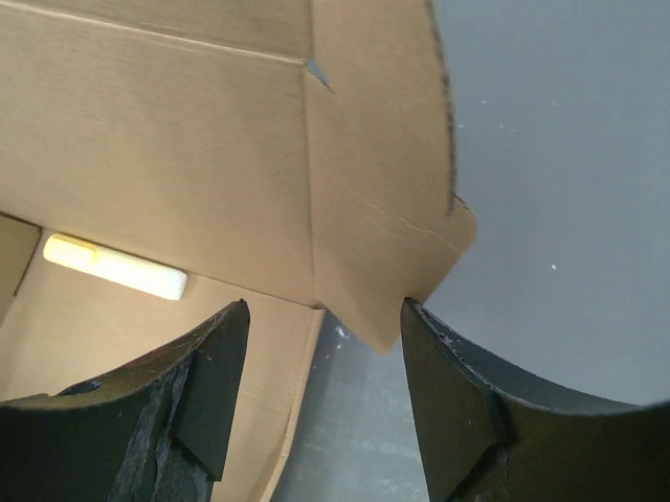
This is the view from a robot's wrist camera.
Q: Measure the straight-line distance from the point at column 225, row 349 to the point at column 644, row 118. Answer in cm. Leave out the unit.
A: 38.1
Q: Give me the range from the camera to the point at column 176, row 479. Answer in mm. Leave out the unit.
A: 81
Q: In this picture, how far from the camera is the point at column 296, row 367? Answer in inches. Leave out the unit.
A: 12.3
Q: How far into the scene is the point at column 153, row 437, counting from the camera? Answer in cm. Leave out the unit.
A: 7.0
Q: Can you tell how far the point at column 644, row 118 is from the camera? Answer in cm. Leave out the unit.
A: 33.1
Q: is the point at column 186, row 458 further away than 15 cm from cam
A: no
